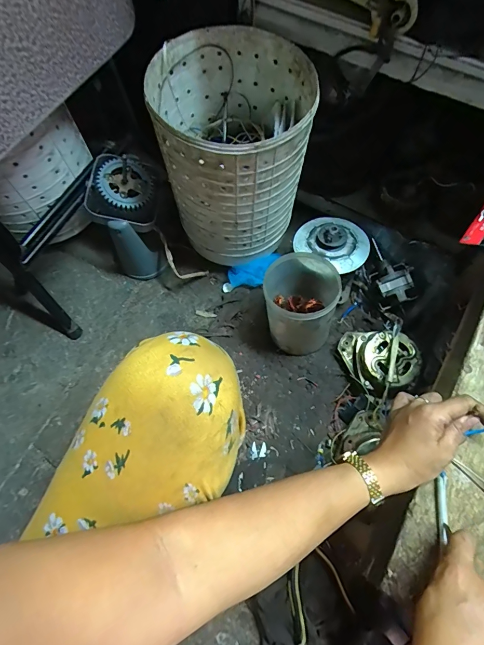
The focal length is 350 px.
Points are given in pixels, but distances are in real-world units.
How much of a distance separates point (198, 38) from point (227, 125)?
0.146m

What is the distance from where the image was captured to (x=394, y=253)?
0.762 metres

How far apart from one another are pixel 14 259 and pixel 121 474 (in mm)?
568

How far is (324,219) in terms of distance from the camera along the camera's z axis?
2.477ft

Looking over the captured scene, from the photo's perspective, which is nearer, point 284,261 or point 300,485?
point 300,485

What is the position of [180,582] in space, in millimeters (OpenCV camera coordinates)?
(-44, 187, 251)

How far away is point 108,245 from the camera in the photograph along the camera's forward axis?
0.821 meters

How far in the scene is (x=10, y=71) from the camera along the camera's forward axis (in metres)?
0.467

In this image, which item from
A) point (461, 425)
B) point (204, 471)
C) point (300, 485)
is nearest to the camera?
point (204, 471)

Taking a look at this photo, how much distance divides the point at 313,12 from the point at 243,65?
131 mm

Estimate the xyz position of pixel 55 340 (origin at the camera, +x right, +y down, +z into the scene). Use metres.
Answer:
(-0.415, 0.041, 0.779)

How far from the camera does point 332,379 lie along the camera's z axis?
736mm

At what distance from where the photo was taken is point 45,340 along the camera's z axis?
77.7cm

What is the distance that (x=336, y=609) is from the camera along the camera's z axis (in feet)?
1.854

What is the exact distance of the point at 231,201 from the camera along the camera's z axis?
590 millimetres

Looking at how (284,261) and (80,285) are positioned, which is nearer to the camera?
(284,261)

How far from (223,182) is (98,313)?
17.13 inches

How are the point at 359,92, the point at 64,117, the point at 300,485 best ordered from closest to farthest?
the point at 300,485 < the point at 359,92 < the point at 64,117

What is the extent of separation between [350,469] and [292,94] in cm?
60.5

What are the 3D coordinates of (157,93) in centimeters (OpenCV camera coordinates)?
(-13.5, -36.5, 55.7)

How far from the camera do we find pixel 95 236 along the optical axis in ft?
2.714

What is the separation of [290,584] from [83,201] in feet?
2.589

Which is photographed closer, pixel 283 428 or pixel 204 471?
pixel 204 471
